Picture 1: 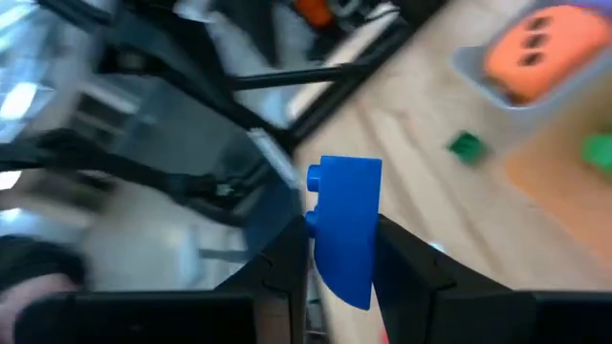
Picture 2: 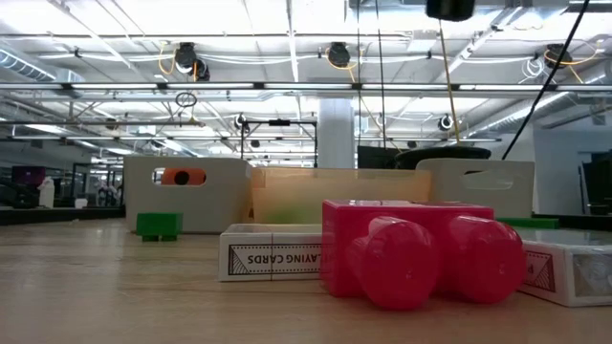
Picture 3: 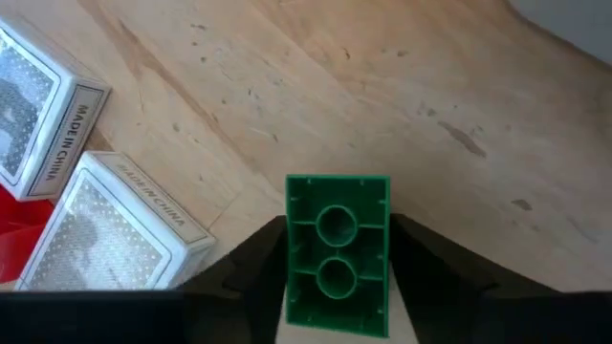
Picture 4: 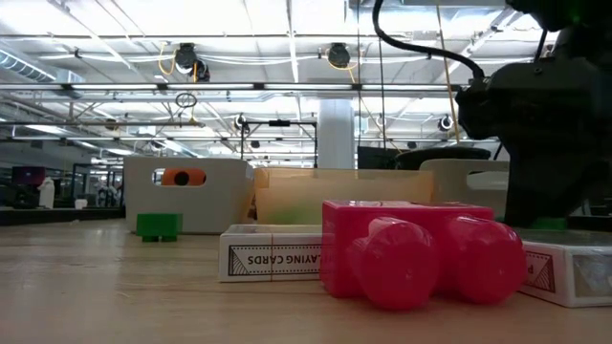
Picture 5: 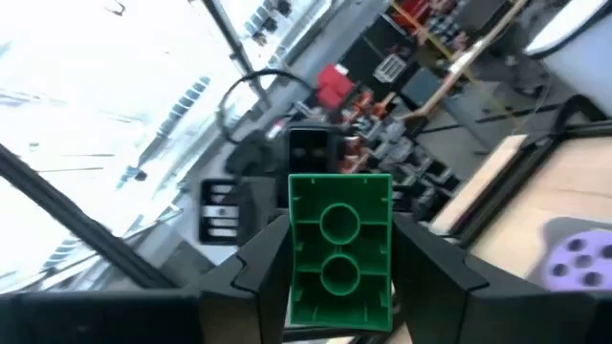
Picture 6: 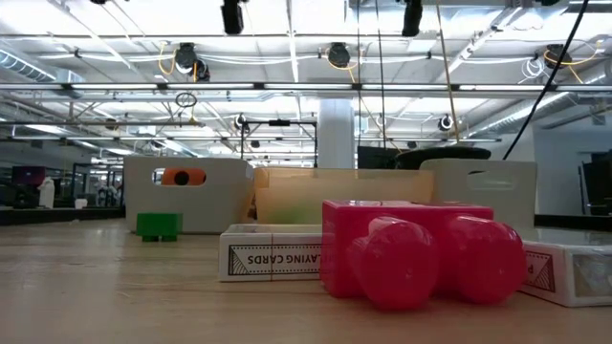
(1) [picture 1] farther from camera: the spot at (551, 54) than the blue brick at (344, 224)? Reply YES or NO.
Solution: YES
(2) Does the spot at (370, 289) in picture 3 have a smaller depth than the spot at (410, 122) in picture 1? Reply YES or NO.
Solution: YES
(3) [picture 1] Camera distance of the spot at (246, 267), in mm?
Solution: 67
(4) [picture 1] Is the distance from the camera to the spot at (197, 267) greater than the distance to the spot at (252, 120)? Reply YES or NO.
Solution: YES
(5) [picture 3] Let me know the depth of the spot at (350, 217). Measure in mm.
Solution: 96
